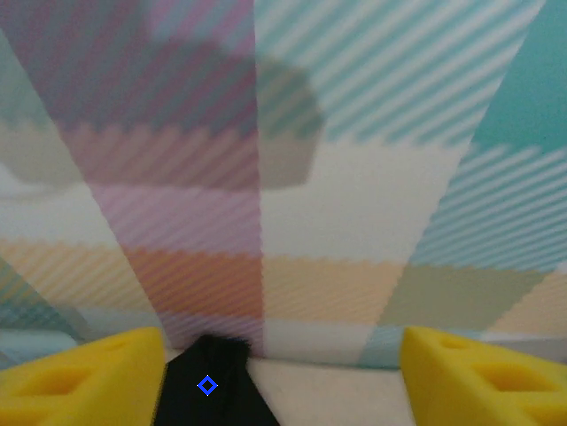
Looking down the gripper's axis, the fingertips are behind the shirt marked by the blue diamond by 5.6 inches.
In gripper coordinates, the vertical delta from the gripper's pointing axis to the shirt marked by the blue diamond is 7.8 inches down.
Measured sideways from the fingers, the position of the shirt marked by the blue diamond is 2.5 inches left.
